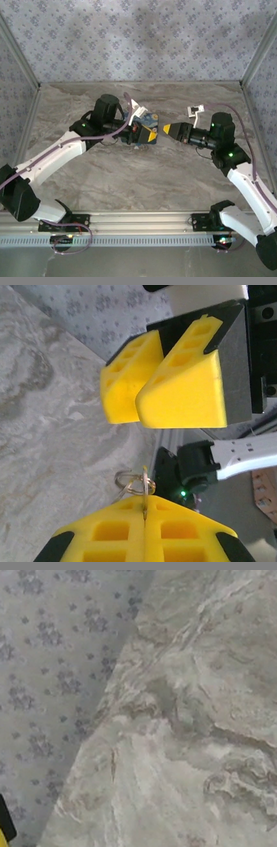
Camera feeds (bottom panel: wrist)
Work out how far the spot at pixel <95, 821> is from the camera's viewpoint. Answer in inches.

25.8 inches

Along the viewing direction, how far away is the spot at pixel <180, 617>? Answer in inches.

27.9 inches

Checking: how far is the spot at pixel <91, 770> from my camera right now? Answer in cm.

72.4 centimetres

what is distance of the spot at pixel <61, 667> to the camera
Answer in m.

0.839 metres

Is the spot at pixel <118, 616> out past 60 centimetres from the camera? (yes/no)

yes

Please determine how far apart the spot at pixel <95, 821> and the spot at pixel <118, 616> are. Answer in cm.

38.6 centimetres

